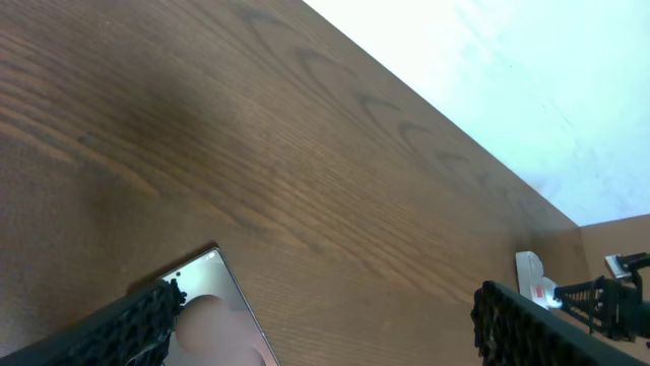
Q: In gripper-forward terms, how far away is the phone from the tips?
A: About 11.4 centimetres
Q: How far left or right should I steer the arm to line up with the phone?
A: 8.9 centimetres left
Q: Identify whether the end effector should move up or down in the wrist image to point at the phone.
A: Down
